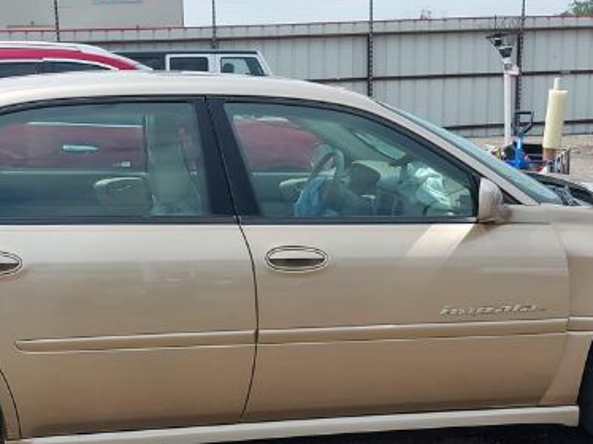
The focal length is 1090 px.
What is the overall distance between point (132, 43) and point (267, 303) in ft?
55.7

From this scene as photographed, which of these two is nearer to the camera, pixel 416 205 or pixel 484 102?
pixel 416 205

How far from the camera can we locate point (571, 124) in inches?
884

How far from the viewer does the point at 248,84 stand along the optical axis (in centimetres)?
427

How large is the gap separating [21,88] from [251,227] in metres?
1.01

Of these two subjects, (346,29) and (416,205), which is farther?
(346,29)

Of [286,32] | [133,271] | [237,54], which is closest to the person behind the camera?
[133,271]

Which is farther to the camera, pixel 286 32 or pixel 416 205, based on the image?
pixel 286 32

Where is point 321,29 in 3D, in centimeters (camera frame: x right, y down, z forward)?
(45, -367, 2119)

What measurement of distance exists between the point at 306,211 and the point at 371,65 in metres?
17.6

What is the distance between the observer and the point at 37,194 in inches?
152

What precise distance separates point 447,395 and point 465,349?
0.20 metres

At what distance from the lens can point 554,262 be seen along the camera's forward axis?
166 inches

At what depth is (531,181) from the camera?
461 cm

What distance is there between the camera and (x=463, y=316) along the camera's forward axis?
163 inches

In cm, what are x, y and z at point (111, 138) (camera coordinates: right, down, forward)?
(-68, -31, 400)

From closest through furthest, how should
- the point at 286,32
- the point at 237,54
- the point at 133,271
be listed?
the point at 133,271 → the point at 237,54 → the point at 286,32

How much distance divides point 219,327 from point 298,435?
1.78 feet

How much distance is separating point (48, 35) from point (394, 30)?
6.64m

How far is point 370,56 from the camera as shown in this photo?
21374 millimetres

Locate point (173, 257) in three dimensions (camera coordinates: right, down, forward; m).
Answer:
(-0.43, 0.13, 3.83)

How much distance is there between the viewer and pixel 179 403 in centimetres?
393

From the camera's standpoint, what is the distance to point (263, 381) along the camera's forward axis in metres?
3.98
